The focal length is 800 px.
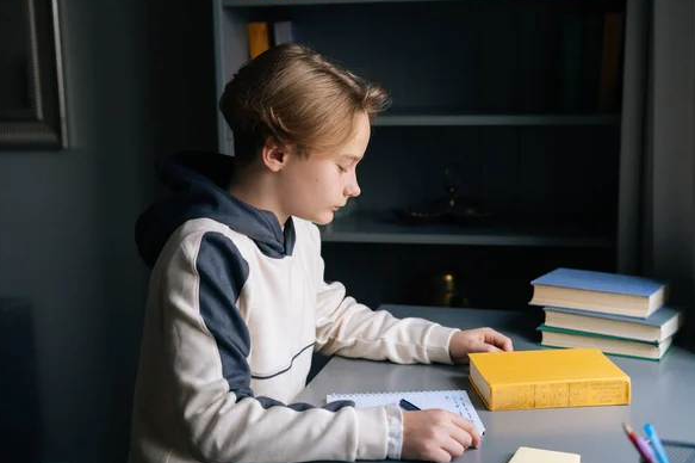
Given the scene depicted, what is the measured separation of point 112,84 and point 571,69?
4.60 feet

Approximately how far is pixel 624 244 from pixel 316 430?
120 cm

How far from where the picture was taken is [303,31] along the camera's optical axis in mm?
2461

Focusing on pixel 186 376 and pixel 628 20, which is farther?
pixel 628 20

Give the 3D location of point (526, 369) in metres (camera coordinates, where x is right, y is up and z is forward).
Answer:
(0.28, -0.22, 1.28)

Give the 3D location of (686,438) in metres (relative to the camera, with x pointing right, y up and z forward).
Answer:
(0.47, -0.29, 1.11)

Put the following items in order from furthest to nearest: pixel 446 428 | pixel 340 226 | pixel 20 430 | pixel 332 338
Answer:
pixel 20 430, pixel 340 226, pixel 332 338, pixel 446 428

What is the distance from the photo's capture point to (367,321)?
1537mm

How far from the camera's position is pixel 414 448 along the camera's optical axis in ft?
3.39

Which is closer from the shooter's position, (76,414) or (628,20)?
(628,20)

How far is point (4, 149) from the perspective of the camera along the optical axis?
103 inches

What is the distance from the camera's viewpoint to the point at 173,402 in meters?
1.21

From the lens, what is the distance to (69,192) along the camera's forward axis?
104 inches

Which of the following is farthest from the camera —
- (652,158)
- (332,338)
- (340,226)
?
(340,226)

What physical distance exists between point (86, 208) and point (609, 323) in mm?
1775

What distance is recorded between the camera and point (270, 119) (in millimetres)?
1226

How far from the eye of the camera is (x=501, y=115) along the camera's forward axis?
2.13 meters

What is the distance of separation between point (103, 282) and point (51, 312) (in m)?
0.22

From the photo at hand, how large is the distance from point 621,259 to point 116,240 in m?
1.58

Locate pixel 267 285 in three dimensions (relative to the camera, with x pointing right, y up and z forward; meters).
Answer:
(-0.13, -0.09, 1.28)

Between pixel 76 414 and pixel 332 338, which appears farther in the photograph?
pixel 76 414

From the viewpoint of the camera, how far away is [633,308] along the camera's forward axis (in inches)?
59.5

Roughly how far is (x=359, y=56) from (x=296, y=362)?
1.33 metres
